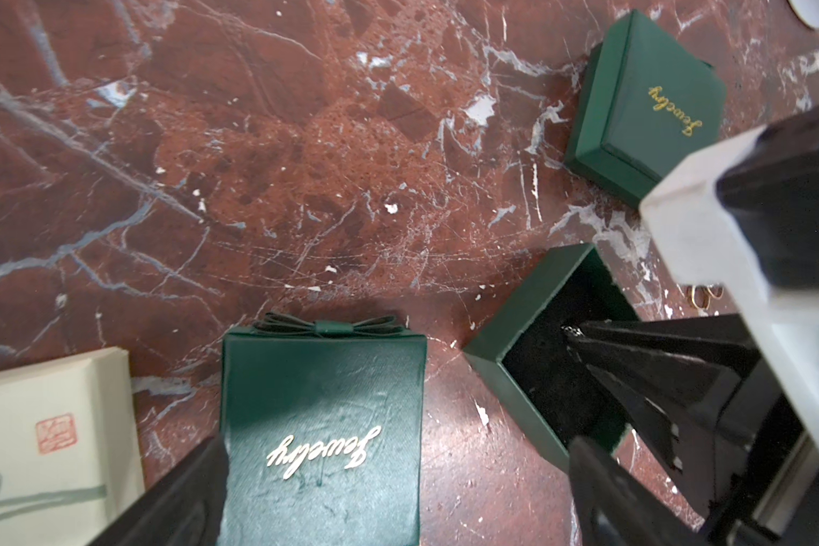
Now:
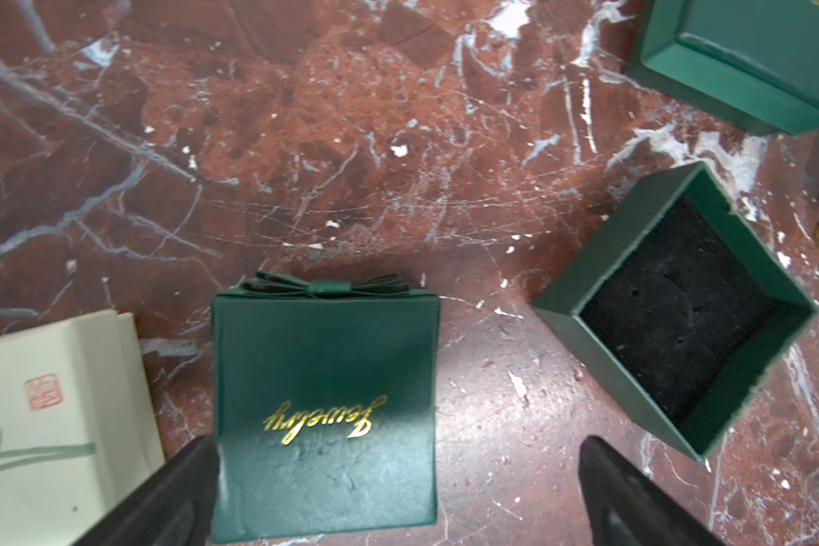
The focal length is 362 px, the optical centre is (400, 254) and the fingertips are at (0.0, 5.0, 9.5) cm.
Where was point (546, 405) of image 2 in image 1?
[503, 432]
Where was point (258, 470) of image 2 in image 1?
[259, 506]
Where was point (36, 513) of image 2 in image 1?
out of view
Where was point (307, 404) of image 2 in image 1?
[308, 438]
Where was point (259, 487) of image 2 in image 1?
[259, 523]
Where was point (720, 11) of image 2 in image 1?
[630, 131]
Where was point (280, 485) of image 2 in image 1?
[279, 519]
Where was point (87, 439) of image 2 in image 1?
[99, 481]
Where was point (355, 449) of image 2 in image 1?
[350, 479]
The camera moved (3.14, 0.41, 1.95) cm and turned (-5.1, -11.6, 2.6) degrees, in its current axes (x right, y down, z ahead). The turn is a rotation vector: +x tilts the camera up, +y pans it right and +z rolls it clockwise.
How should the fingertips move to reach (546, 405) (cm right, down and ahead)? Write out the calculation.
In image 1: (503, 432)
Lens distortion: small
Corrected for the turn = (503, 432) rotated by (5.1, 11.6, -2.6) degrees = (590, 400)
Parallax in x = 590 − 546 = 44 px
Pixels from centre = 590 − 400 = 190 px
Depth = (focal length × move right − pixels from centre × move ahead) / parallax = (362 × 3.14 − 190 × 1.95) / 44 = (1136.68 − 370.5) / 44 = 766.18 / 44 = 17.4 cm
Right of the camera ≈ 7.1 cm
Down from the camera ≈ 6.9 cm
Offset = (right, down, depth) − fingertips = (7.1, 6.9, 17.4) − (0.0, 5.0, 9.5) = (7.1, 1.9, 7.9) cm
Between the fingers? no
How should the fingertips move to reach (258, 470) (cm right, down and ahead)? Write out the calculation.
In image 1: (259, 506)
Lens distortion: small
Corrected for the turn = (259, 506) rotated by (5.1, 11.6, -2.6) degrees = (353, 454)
Parallax in x = 353 − 258 = 95 px
Pixels from centre = 353 − 400 = -47 px
Depth = (focal length × move right − pixels from centre × move ahead) / parallax = (362 × 3.14 − (-47) × 1.95) / 95 = (1136.68 − (-91.65)) / 95 = 1228.33 / 95 = 12.9 cm
Right of the camera ≈ -5.1 cm
Down from the camera ≈ 7.3 cm
Offset = (right, down, depth) − fingertips = (-5.1, 7.3, 12.9) − (0.0, 5.0, 9.5) = (-5.1, 2.3, 3.4) cm
Between the fingers? no
